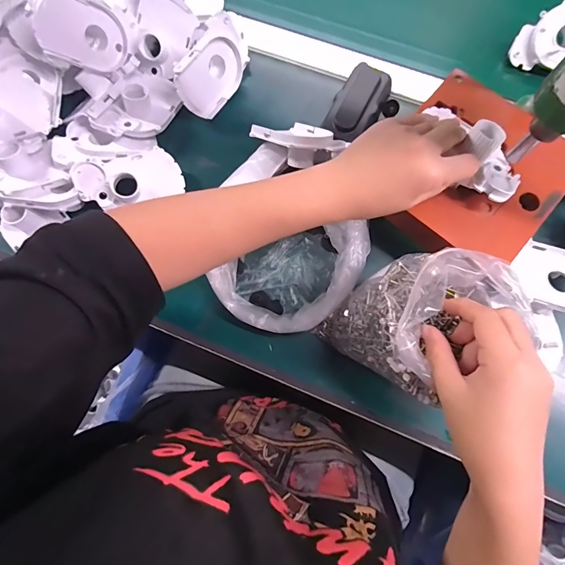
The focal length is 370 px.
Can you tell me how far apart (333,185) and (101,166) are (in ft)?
0.81

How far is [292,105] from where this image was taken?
0.43 meters

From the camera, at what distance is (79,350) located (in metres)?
0.24

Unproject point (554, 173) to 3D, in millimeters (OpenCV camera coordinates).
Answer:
(245, -98, 320)

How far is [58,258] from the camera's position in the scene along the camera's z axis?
244mm

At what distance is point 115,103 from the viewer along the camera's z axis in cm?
40.1

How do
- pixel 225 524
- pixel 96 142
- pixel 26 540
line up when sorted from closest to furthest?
pixel 26 540
pixel 225 524
pixel 96 142

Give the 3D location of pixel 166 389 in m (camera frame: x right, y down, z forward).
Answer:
(-0.161, 0.149, 0.530)

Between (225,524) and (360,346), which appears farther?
(360,346)

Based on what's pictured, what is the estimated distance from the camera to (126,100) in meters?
0.40

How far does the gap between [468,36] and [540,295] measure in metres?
1.83

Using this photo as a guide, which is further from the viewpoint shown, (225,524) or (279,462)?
(279,462)

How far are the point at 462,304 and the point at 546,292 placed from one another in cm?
14.3

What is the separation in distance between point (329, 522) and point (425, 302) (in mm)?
158

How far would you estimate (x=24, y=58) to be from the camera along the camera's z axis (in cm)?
39.3

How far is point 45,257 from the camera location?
0.813 ft

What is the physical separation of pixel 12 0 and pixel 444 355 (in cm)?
53.7

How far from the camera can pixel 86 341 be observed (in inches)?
9.67

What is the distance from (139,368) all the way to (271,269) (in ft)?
0.92

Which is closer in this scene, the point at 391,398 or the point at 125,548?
the point at 125,548

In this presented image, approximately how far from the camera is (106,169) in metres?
0.38

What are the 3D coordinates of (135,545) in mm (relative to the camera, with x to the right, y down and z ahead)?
(-71, 128, 187)

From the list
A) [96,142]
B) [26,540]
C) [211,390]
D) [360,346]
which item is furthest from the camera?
[211,390]
